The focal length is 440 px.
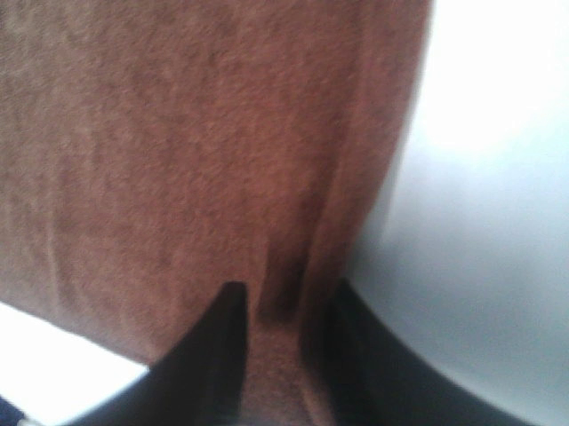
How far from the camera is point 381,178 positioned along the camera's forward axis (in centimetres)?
10.5

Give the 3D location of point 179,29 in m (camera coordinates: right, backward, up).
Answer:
(-0.030, -0.128, 0.048)

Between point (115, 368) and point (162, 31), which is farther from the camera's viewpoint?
point (115, 368)

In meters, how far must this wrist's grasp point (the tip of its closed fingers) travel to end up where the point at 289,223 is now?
0.025

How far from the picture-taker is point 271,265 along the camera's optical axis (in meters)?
0.131

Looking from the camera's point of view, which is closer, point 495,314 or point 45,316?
point 495,314

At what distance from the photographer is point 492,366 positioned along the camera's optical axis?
0.337 feet

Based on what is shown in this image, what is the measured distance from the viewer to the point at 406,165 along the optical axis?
0.328 feet

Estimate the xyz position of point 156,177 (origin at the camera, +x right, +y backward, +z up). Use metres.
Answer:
(-0.043, -0.149, 0.007)

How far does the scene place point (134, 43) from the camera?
138 millimetres

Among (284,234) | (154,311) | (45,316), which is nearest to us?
(284,234)

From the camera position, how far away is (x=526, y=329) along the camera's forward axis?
0.315 ft

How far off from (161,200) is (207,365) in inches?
3.28

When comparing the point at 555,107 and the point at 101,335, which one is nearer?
the point at 555,107

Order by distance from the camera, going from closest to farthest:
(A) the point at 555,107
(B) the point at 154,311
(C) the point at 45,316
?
(A) the point at 555,107, (B) the point at 154,311, (C) the point at 45,316

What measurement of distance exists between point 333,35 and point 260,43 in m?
0.021

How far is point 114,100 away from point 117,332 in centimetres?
9.3

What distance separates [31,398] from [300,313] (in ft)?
0.635

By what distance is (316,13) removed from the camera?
107mm

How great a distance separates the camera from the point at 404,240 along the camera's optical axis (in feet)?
0.343

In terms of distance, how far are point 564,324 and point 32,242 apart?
0.652 ft

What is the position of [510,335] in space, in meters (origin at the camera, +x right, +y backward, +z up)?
(0.049, -0.098, -0.030)

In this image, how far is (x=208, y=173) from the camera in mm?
137

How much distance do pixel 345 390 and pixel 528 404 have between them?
0.042 m

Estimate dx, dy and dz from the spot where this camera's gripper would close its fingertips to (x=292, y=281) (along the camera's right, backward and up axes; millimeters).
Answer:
(2, -7, 7)

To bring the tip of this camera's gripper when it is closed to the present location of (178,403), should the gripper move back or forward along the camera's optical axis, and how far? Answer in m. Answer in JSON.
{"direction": "back", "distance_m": 0.054}

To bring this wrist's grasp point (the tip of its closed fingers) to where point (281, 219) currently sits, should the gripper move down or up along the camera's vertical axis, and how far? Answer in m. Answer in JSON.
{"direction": "up", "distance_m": 0.025}
